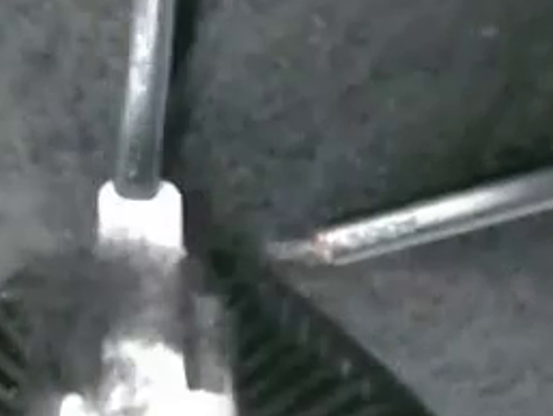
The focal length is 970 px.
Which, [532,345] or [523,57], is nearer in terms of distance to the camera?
[523,57]

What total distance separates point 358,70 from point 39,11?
3.5 cm

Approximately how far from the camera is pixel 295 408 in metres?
0.101

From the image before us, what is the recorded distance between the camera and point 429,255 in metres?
0.122

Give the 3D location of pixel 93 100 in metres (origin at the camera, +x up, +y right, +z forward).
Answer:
(0.012, -0.021, 0.109)

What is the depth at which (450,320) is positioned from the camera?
0.129 metres

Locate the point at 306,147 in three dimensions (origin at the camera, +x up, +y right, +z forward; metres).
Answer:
(0.007, 0.003, 0.112)

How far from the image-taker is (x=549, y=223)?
11.7 cm

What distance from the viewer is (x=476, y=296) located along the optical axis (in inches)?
4.95

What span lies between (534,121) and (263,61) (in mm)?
30

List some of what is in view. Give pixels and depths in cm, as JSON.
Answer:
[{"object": "small white two-prong plug", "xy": [143, 386], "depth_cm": 12.3}]

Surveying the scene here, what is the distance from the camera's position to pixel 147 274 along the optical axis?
116mm

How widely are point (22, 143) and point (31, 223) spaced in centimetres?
1.3

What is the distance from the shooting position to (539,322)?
128mm

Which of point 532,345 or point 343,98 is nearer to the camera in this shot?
point 343,98

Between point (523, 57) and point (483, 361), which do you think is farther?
point (483, 361)

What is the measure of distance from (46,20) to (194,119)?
2.0 cm

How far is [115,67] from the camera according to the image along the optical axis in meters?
0.106
